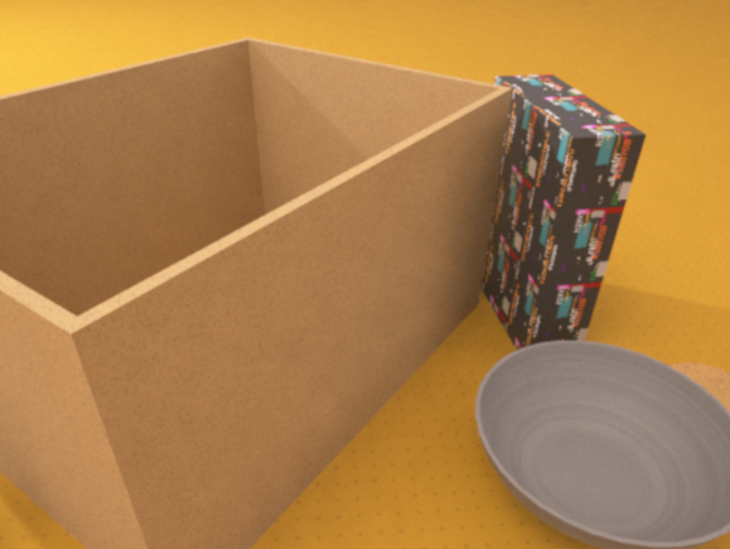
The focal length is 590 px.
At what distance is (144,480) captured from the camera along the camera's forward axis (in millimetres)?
273

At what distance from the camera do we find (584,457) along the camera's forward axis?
438mm

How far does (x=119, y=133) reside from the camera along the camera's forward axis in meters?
0.536

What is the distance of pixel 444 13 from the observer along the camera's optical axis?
6.612 feet

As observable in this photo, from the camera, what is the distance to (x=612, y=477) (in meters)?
0.423

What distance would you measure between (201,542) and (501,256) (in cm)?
37.3

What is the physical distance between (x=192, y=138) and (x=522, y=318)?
0.373 metres

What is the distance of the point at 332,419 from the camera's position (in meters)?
0.415

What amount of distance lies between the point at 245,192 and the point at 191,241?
0.091m

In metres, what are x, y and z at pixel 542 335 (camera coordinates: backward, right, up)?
(-0.522, 0.160, -0.055)

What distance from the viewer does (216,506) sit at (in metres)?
0.329

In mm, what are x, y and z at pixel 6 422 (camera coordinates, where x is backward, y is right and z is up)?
(-339, -208, -86)

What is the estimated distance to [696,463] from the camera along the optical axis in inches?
16.22

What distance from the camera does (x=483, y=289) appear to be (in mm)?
627

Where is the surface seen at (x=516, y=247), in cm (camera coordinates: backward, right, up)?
(-53.3, 13.8, 2.4)
